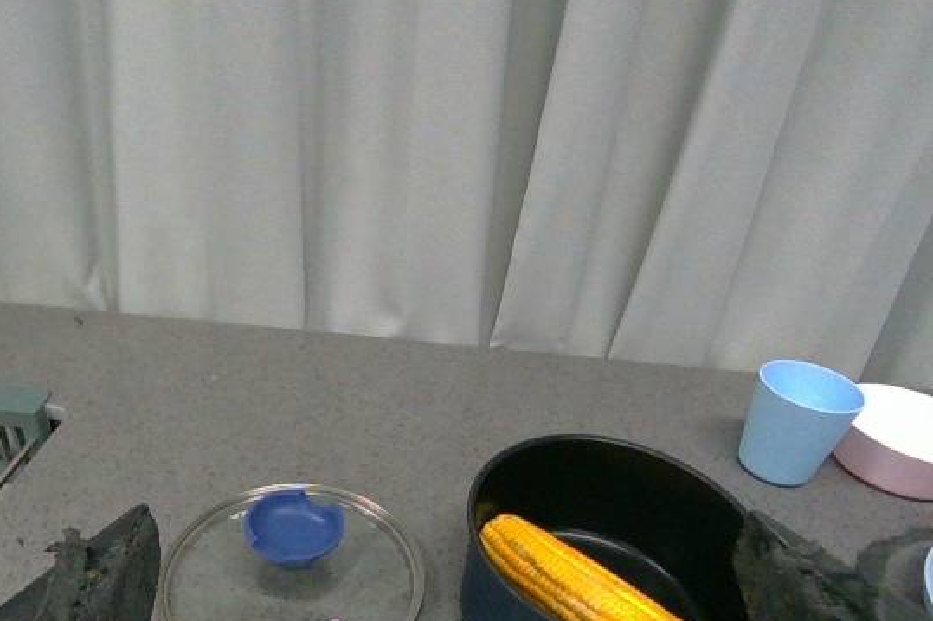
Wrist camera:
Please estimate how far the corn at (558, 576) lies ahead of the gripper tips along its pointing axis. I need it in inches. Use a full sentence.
The corn at (558, 576) lies ahead of the gripper tips, along the gripper axis, by 7.8 in.
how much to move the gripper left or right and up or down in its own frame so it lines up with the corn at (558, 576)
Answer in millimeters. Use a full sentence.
In the gripper's frame, pointing the fingers straight at the corn at (558, 576) calls for a shift of 87 mm to the right and 199 mm down.
